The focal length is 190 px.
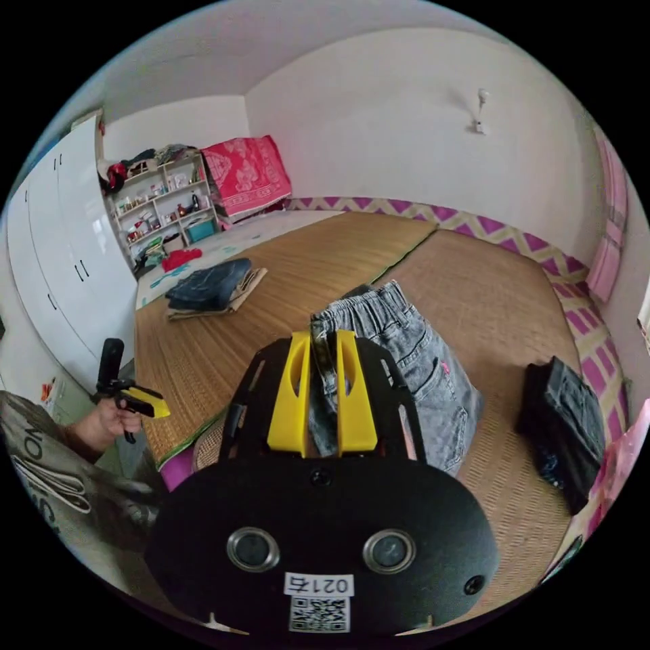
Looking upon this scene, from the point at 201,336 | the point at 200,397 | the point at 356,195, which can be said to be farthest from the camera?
the point at 356,195

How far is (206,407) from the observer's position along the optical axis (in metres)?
0.50

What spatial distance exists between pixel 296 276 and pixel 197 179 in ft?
10.00

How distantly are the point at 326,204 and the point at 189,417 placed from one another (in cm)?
312.9

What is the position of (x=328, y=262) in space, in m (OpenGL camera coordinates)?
(0.033, 0.418, -1.149)

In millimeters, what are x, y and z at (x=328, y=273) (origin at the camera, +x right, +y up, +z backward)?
(26, 309, -1037)

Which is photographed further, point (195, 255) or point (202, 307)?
point (195, 255)

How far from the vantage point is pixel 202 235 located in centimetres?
261.9

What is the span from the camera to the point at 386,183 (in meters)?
1.89

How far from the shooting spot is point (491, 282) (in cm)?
89.1

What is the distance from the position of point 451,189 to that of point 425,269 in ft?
4.86

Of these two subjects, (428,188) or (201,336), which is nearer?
(201,336)

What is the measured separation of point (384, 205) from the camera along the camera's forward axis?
2093 millimetres

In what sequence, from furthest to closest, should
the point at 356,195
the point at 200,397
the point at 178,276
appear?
the point at 356,195
the point at 178,276
the point at 200,397

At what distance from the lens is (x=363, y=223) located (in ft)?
6.00

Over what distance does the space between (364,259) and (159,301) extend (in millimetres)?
1476

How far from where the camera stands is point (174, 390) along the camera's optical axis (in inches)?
21.96

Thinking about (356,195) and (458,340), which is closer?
(458,340)

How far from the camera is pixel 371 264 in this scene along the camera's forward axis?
3.562 ft

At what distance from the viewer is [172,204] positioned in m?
2.10

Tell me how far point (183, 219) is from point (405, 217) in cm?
335.5

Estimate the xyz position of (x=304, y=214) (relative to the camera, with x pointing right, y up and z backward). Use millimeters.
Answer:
(-286, 1731, -2566)

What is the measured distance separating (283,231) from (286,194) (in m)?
1.58
